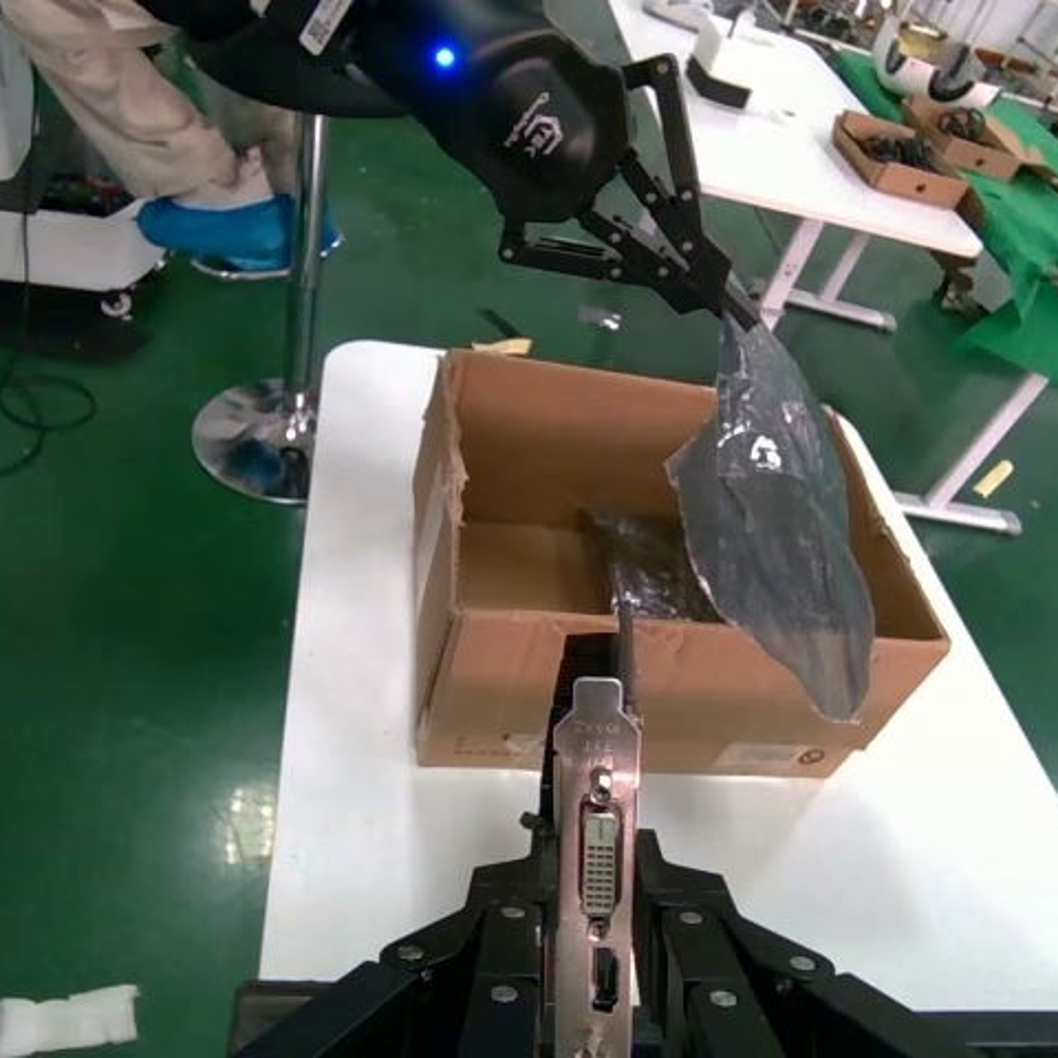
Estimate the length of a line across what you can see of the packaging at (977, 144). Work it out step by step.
True size ≈ 25.6 cm
Edges: (906, 122), (1022, 158)
Size in the image = √((1022 − 906)² + (158 − 122)²) = 121 px
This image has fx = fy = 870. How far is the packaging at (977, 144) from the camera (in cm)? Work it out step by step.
Distance = focal length × true size / size in the image = 870 × 25.6 / 121 = 184.1 cm
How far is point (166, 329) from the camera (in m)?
1.932
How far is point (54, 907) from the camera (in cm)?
107.7
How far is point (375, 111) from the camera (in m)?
1.216
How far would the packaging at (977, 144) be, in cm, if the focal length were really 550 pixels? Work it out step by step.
Distance = focal length × true size / size in the image = 550 × 25.6 / 121 = 116.4 cm
